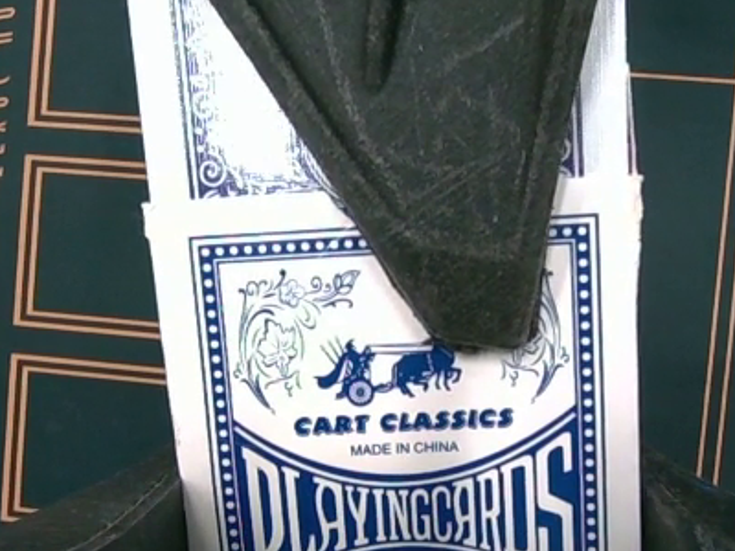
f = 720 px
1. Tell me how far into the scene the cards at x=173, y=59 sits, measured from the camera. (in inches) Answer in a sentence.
The cards at x=173, y=59 is at a depth of 4.0 in.
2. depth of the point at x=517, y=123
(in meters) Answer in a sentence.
The camera sees the point at x=517, y=123 at a depth of 0.085 m.
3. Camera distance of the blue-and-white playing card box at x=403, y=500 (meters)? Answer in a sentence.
The range from the camera to the blue-and-white playing card box at x=403, y=500 is 0.098 m.
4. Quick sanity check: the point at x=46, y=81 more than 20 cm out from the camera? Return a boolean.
True
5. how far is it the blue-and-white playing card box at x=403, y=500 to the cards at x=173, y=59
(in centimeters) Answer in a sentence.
The distance from the blue-and-white playing card box at x=403, y=500 to the cards at x=173, y=59 is 6.8 cm.
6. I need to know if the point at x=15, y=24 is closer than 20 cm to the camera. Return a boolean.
False
